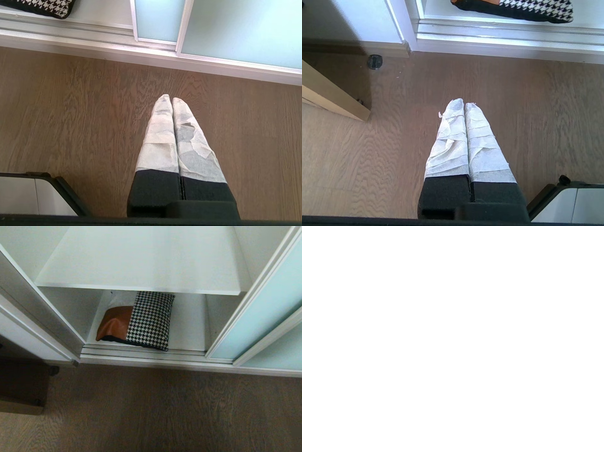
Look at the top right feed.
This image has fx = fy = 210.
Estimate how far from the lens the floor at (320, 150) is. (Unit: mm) 713 mm
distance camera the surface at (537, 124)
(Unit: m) 0.743 m
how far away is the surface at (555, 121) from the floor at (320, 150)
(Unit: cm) 85.6 cm
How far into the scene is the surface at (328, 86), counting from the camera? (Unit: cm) 47.6 cm
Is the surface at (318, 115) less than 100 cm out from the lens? Yes
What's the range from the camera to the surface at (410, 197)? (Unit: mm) 674 mm
